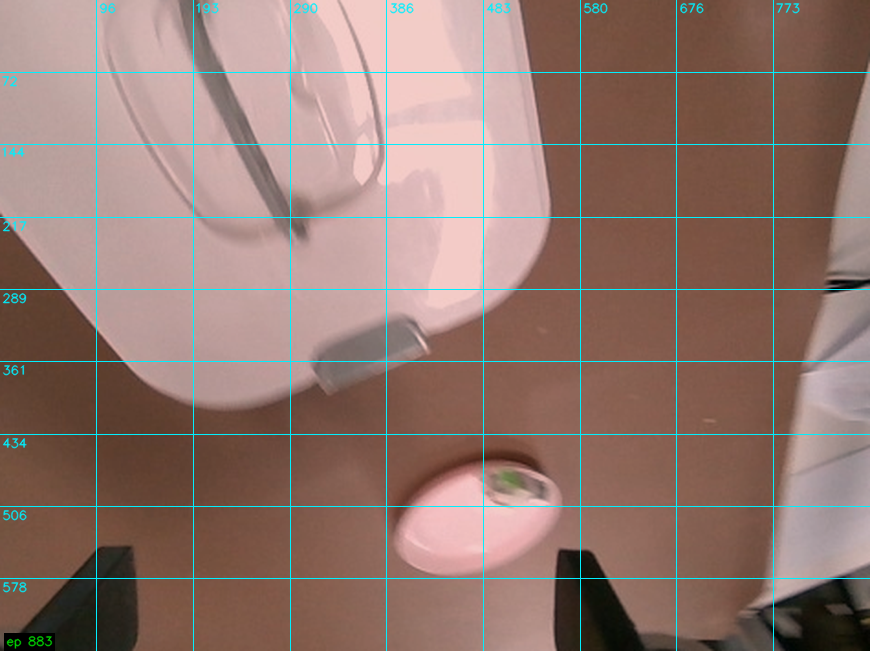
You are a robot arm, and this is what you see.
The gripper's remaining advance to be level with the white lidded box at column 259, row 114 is 5.8 in.
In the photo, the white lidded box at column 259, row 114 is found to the left of the gripper.
